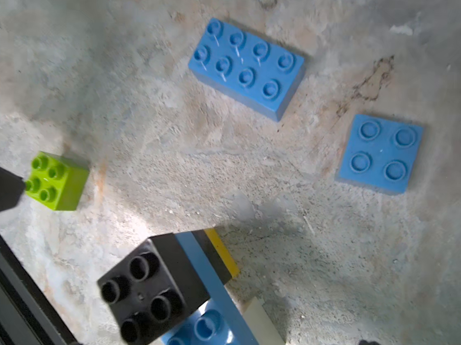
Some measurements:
I want the one farther from the camera, the long blue brick @ (248,67) or the part-built giraffe.
the long blue brick
From the image, estimate how long the long blue brick @ (248,67) really is. Round it.
6 cm
Camera-to-square blue brick @ (380,153) range? Round it.
14 cm
